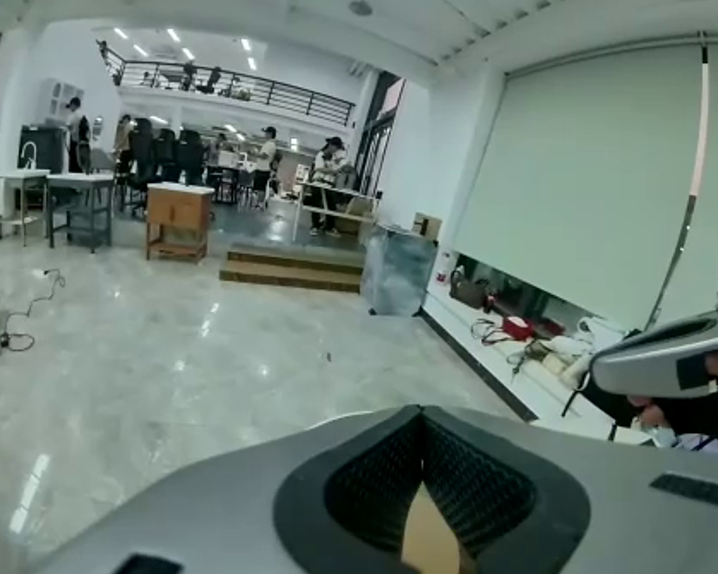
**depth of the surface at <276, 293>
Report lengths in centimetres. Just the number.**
236.5

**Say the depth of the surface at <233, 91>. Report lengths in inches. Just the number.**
170.0

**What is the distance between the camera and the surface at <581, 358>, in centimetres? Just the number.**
92.8

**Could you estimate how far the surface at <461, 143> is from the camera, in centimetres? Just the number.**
205.4

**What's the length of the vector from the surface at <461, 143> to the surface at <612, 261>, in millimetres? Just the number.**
1662

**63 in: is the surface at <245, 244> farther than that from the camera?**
Yes

